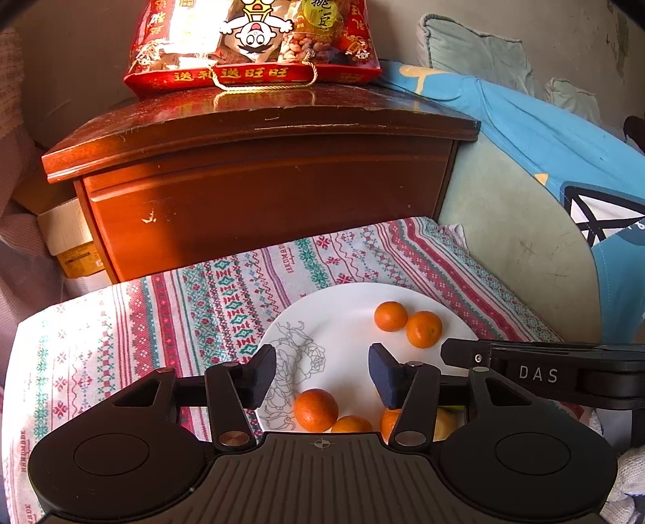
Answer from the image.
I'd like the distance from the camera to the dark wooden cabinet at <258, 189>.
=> 28.9 centimetres
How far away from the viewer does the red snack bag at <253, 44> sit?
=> 32.5 centimetres
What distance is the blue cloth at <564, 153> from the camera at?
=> 21.7 centimetres
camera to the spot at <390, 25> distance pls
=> 50.7 centimetres
